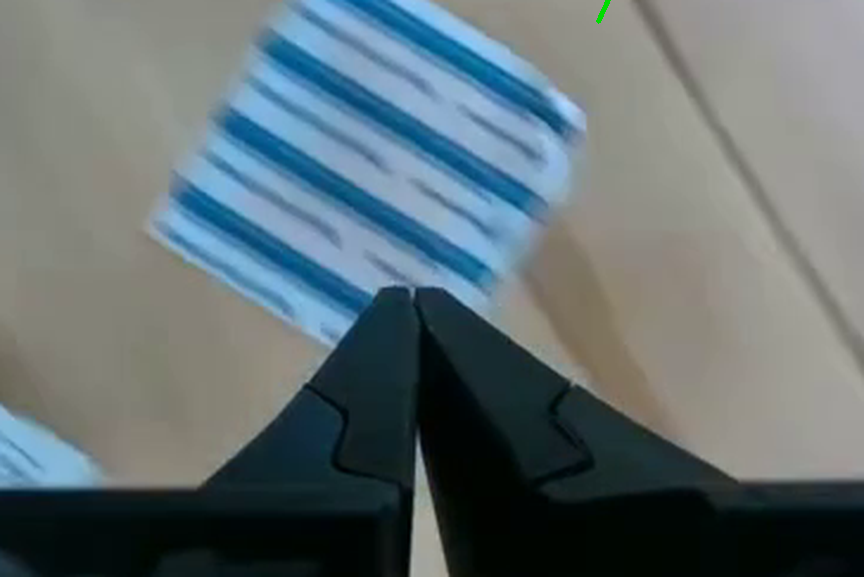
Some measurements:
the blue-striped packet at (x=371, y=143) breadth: 61 millimetres.
